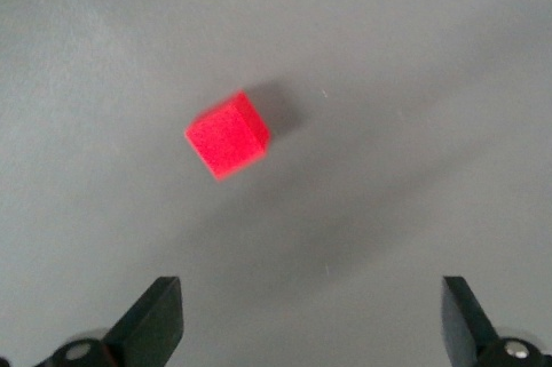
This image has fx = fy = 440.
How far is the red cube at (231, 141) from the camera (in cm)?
24.3
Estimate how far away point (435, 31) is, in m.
0.277
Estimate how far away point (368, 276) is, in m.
0.336
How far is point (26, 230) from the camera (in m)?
0.311
